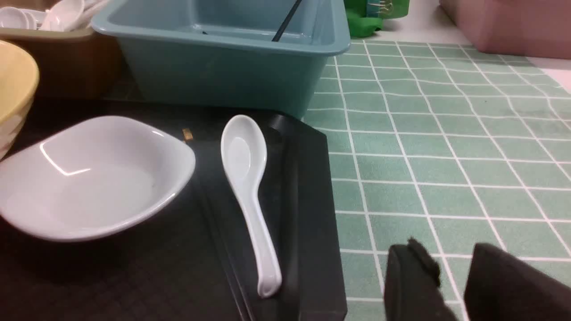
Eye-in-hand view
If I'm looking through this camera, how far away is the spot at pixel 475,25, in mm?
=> roughly 598 mm
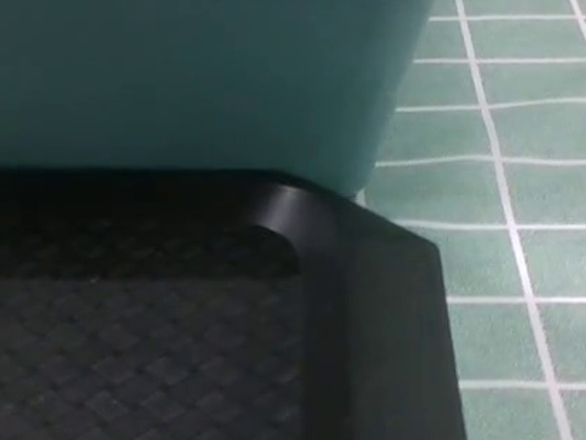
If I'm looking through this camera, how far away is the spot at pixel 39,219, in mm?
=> roughly 407 mm
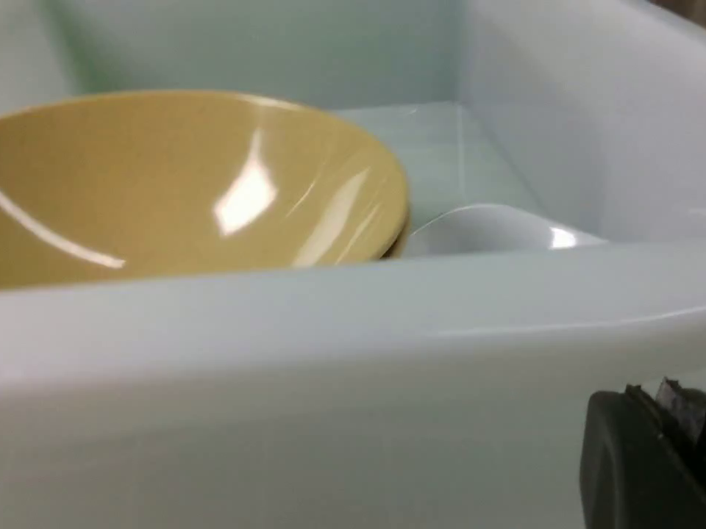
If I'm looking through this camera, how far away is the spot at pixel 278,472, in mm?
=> roughly 181 mm
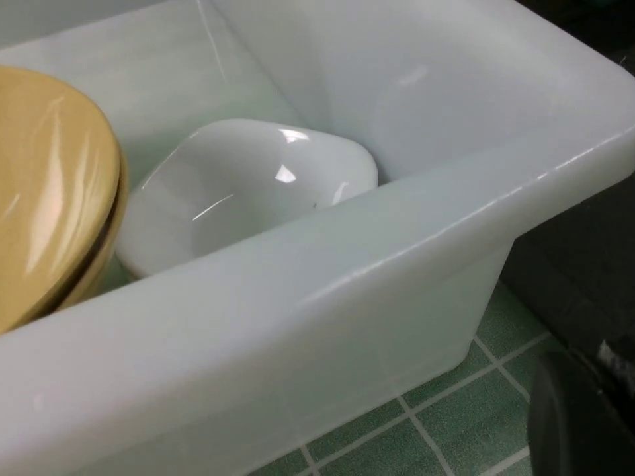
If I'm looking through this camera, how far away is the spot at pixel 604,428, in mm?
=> roughly 90 mm
